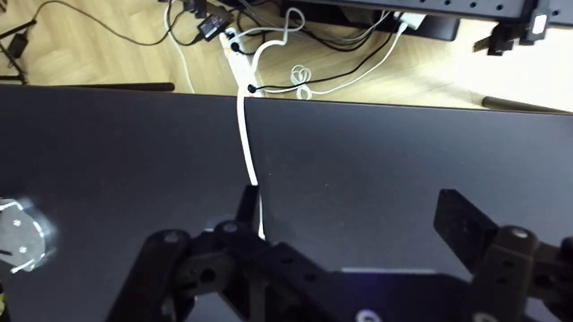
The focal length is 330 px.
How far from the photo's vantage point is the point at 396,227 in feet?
1.75

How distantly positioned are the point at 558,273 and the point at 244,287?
105mm

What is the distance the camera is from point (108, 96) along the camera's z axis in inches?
24.40

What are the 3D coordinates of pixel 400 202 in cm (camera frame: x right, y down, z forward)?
(17.6, 6.4, 52.2)

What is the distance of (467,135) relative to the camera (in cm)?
47.2

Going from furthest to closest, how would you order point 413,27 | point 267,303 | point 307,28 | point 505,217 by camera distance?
point 307,28
point 413,27
point 505,217
point 267,303

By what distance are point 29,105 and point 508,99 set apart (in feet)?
4.43

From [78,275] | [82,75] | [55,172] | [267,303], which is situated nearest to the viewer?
[267,303]

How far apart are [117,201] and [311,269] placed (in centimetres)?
69.9

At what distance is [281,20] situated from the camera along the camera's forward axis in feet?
4.12

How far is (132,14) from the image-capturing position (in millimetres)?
1486

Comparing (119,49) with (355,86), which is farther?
(119,49)

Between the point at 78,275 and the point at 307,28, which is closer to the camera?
the point at 78,275

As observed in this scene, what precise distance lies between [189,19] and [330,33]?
619 millimetres

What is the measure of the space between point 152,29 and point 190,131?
1.12m

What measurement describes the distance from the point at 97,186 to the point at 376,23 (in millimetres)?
946

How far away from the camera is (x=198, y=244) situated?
11.4 cm

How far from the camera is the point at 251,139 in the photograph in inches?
22.15

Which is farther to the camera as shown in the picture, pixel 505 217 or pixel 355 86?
pixel 355 86

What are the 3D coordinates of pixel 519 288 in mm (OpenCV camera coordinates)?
(57, 32, 82)

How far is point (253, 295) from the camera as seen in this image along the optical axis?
0.10 metres

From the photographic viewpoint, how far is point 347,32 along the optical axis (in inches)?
47.34

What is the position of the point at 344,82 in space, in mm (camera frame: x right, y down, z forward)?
(207, -307, 1251)
